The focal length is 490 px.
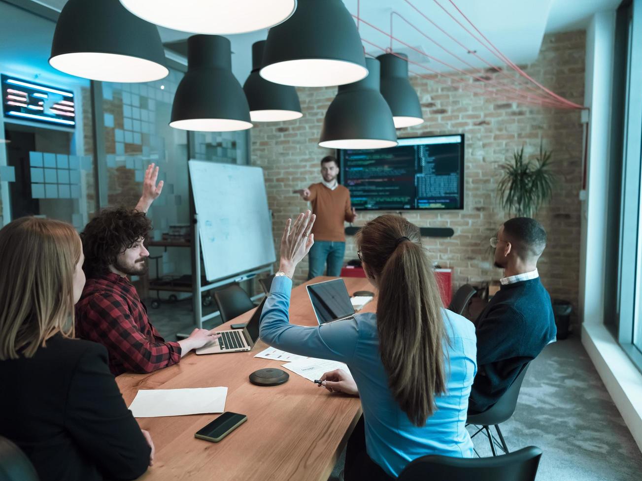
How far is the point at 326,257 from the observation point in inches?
211

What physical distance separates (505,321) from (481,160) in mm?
3770

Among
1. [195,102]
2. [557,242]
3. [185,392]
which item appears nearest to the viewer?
[185,392]

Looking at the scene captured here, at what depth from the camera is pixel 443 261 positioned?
5.55 m

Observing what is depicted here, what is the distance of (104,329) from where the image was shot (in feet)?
5.72

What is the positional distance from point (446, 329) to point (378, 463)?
43 cm

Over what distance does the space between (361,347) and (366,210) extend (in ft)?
15.0

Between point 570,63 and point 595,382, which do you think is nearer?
point 595,382

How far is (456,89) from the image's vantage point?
17.6 ft

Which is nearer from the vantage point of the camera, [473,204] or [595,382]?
[595,382]

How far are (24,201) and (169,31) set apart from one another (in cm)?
196

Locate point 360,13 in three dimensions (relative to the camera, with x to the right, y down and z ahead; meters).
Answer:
(0.31, -1.81, 3.88)

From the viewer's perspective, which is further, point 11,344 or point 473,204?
point 473,204

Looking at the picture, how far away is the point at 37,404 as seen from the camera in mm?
997

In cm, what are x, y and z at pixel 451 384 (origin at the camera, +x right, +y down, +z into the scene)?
(35, 39, 133)

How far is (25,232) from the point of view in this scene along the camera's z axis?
43.8 inches

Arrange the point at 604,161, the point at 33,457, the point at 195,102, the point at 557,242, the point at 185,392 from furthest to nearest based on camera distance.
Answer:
the point at 557,242, the point at 604,161, the point at 195,102, the point at 185,392, the point at 33,457

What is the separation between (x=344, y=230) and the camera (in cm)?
549

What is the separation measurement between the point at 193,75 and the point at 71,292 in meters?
1.44

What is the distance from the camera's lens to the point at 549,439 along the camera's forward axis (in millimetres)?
2826

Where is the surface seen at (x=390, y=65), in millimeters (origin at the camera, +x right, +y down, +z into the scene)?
(438, -1109, 3091)

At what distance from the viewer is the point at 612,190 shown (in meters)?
4.33

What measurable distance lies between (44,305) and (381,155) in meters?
4.93
